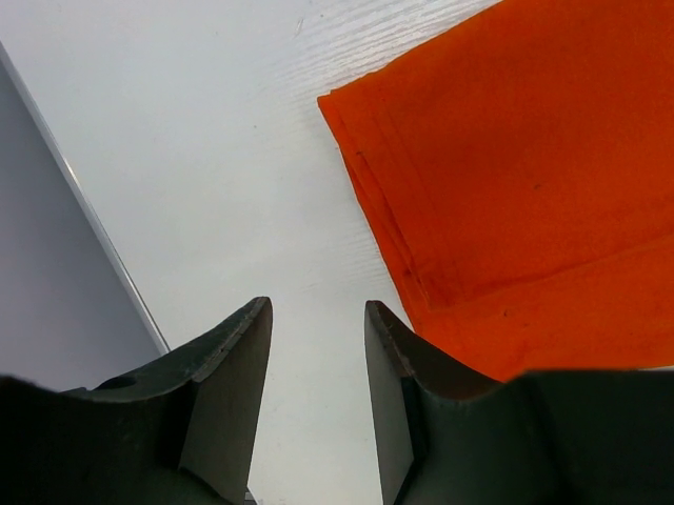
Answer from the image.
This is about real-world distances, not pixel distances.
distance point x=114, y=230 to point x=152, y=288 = 0.05 m.
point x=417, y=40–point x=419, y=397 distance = 0.18 m.
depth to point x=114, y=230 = 0.29 m.
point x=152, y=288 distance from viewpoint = 0.31 m.
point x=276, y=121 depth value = 0.23 m.
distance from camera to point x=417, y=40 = 0.19 m.
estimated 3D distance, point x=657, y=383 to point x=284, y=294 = 0.25 m.
